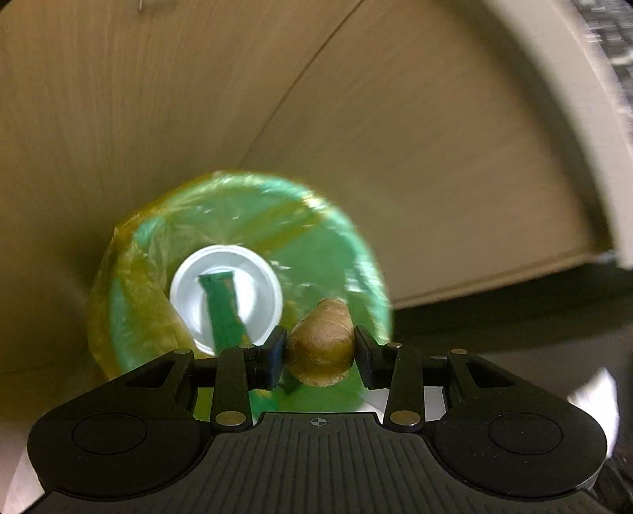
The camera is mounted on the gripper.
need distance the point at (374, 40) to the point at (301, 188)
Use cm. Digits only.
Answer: 19.1
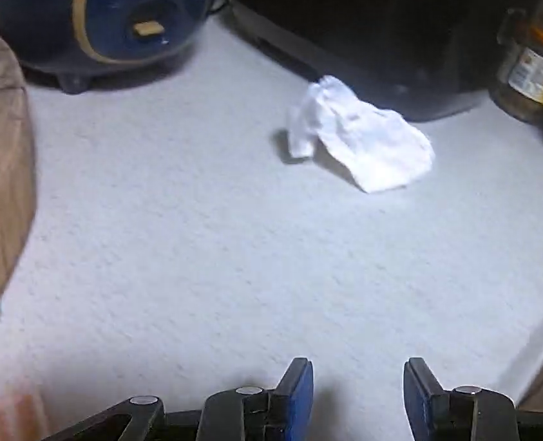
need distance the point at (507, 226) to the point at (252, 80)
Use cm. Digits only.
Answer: 26.7
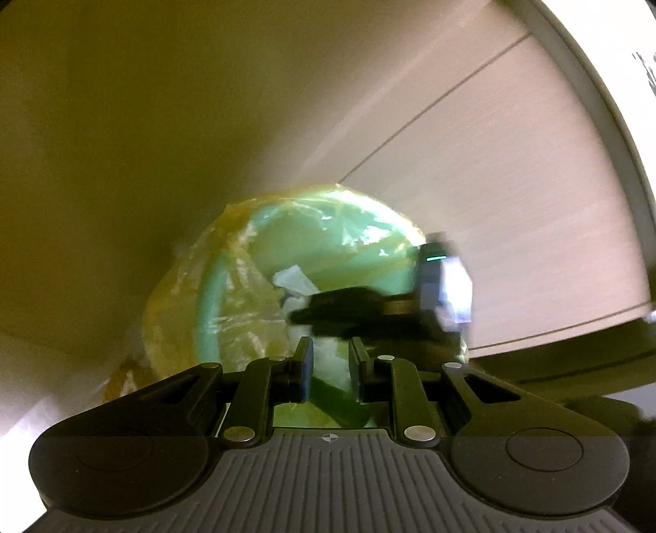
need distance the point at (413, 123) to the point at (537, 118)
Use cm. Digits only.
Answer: 15.0
